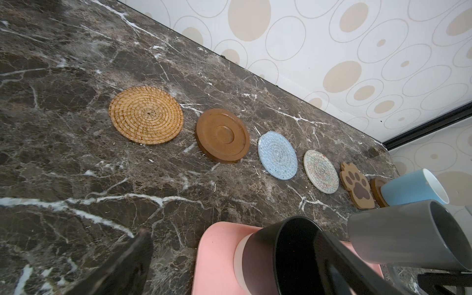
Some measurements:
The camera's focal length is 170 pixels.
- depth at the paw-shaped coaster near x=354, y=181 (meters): 0.451
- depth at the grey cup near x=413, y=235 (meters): 0.218
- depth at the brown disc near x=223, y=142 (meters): 0.309
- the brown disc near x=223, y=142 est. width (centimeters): 10.6
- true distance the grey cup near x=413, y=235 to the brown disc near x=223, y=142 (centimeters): 29.6
